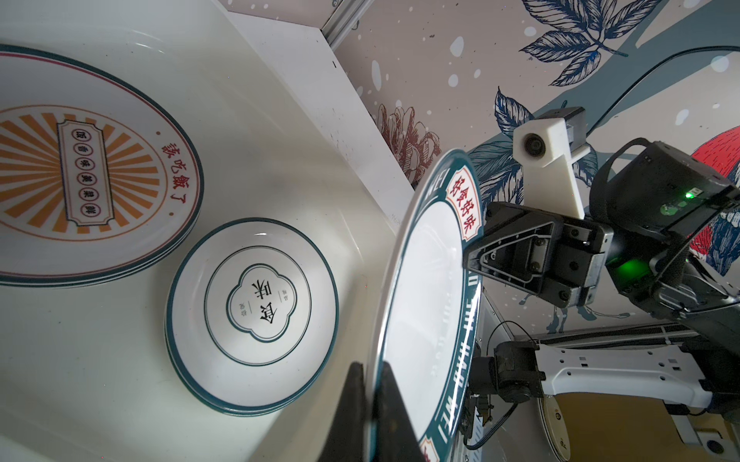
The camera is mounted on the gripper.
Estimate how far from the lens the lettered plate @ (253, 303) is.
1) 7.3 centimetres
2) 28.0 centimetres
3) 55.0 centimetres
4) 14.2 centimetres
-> 2) 28.0 centimetres
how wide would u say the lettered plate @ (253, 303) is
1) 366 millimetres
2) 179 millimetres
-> 2) 179 millimetres
